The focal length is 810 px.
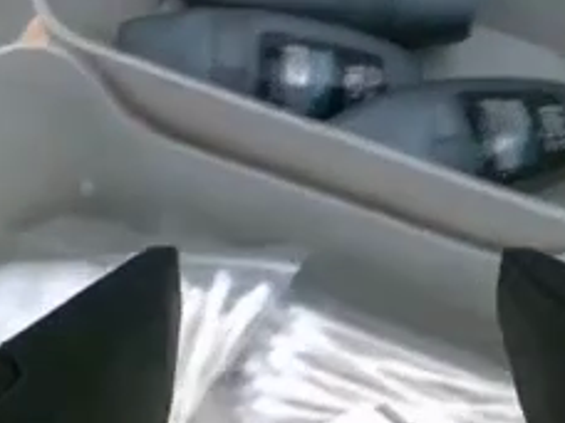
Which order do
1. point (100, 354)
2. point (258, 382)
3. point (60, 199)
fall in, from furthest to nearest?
point (60, 199), point (258, 382), point (100, 354)

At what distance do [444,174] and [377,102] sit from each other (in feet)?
0.214

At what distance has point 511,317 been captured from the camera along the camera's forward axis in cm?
10.2

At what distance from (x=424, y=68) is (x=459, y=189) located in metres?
0.117

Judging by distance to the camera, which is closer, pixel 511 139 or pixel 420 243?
pixel 420 243

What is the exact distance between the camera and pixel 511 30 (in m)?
0.320

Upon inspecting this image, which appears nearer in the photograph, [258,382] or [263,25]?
[258,382]

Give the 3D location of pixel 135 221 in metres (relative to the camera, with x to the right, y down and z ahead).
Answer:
(-0.048, 0.003, 0.262)

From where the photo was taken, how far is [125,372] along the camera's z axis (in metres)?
0.081

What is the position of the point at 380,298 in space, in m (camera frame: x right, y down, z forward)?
(0.030, 0.026, 0.252)

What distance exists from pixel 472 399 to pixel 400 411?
21mm

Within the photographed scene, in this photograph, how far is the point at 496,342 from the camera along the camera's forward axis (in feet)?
0.817

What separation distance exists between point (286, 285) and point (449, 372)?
48 millimetres

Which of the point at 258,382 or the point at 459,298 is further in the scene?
the point at 459,298

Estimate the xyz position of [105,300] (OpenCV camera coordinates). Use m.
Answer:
(-0.019, 0.010, 0.088)

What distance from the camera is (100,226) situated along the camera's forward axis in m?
0.265

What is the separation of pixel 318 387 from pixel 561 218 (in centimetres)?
7.3

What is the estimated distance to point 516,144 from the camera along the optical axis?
26.1cm

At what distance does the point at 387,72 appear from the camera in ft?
0.901

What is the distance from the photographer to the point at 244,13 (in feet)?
0.873

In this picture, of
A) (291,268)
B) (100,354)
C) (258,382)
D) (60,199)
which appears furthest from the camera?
(60,199)

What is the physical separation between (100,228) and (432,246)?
4.33 inches

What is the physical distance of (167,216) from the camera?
0.833 ft
